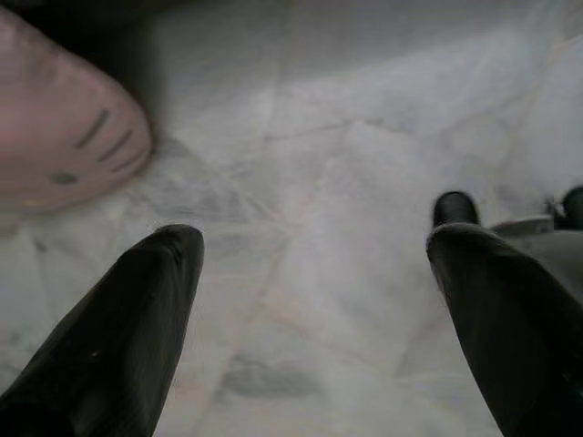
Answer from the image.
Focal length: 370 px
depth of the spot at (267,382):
26.6 in
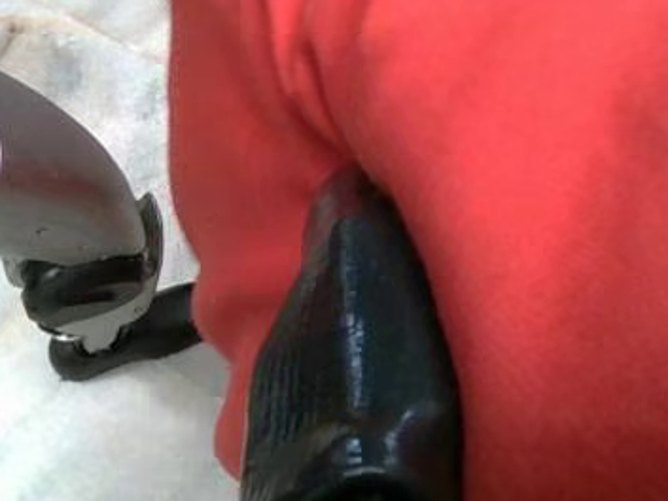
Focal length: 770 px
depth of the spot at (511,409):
2.2 in
